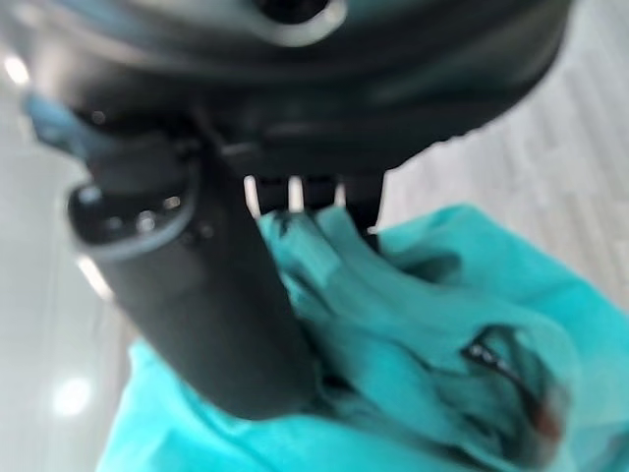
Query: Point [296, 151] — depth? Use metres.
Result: Around 0.065 metres.
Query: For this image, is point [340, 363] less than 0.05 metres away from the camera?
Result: No
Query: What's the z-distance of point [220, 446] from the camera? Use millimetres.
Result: I'd estimate 90 millimetres.
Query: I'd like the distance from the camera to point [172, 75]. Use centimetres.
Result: That's 4.9 centimetres.
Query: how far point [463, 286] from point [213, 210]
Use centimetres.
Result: About 9.9 centimetres.
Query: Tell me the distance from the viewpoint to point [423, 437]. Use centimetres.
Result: Maybe 9.1 centimetres.
